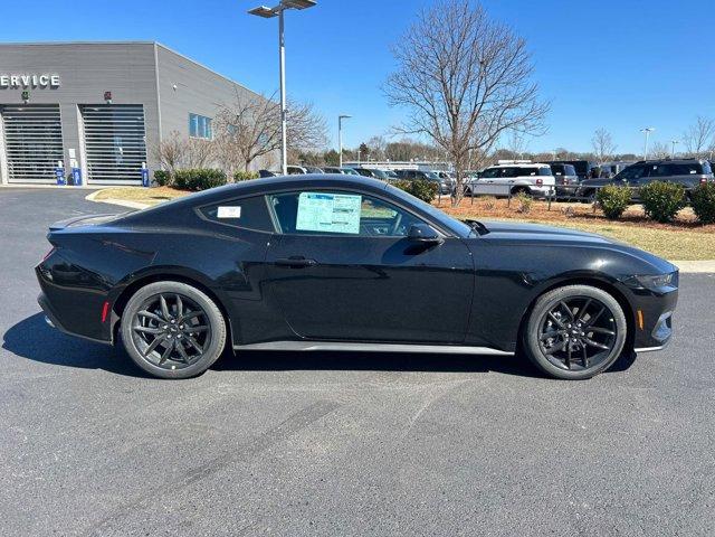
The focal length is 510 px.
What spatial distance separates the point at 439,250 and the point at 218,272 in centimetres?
160

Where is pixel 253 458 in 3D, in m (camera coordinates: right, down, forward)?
(-0.58, 1.04, 2.81)

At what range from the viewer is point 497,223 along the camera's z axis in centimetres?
479

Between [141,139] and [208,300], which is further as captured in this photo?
[141,139]

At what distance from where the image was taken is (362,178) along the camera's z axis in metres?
4.16

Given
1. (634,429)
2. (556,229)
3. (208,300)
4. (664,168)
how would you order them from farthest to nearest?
(664,168), (556,229), (208,300), (634,429)

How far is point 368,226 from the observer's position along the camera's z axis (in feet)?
12.5

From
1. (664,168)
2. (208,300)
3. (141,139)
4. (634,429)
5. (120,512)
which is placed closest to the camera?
(120,512)

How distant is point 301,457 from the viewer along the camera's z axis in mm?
2830

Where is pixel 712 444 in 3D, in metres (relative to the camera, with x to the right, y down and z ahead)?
(2.06, 1.02, 2.97)

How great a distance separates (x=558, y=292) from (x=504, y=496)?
1680mm

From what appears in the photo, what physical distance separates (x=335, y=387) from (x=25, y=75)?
33.4 m

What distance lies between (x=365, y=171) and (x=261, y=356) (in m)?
24.2

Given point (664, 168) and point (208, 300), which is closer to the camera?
point (208, 300)

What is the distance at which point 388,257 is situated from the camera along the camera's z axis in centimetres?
365

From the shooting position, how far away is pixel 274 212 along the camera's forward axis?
3.81 m

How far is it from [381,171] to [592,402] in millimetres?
26730

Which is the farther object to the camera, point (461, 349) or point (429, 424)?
point (461, 349)

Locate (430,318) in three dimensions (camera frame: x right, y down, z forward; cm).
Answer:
(53, 36, 371)

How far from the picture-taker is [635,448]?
116 inches

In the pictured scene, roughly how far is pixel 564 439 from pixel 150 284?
2.98m

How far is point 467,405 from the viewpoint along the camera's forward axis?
11.3 feet

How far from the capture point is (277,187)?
386 centimetres
